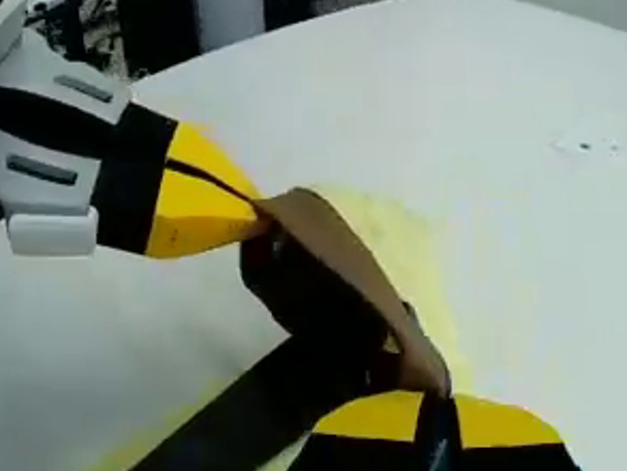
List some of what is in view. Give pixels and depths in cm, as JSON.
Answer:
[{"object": "pale yellow template", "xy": [405, 240], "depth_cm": 27.7}]

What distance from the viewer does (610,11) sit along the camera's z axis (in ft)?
5.983

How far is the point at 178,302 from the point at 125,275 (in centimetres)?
4.8

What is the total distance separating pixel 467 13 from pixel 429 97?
397mm

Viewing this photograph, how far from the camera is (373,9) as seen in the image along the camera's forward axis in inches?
28.21

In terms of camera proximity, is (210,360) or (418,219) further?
(418,219)

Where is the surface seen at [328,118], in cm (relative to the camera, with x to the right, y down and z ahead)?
(1.2, -10.7, 41.0)

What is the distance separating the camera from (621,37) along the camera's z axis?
65.7 cm

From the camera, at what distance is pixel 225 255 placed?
28.2 centimetres

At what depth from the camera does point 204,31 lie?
220.5 centimetres

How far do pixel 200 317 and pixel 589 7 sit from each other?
2.588 meters

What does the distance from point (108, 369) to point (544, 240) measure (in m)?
0.280

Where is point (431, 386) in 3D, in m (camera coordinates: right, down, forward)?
(0.029, 0.041, 0.113)

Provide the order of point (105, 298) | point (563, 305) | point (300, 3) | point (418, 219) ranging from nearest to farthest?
1. point (563, 305)
2. point (105, 298)
3. point (418, 219)
4. point (300, 3)

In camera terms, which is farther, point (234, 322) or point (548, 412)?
point (234, 322)

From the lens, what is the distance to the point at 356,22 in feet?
2.156

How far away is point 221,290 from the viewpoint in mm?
261

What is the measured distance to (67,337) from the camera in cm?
23.8
